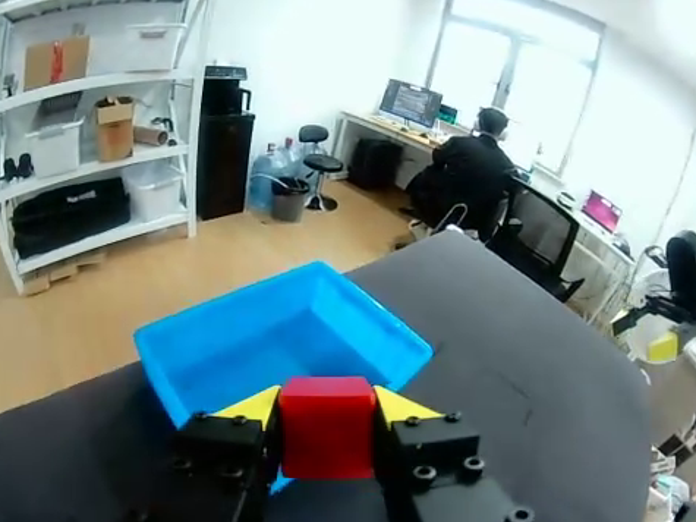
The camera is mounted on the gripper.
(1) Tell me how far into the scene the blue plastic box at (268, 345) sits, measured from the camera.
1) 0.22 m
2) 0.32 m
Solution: 2
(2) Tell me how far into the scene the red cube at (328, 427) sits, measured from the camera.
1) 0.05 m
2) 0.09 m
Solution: 2
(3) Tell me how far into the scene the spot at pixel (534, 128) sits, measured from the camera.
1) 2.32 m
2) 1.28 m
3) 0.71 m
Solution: 1
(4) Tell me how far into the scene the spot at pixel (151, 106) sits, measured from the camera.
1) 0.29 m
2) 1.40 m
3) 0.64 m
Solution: 2
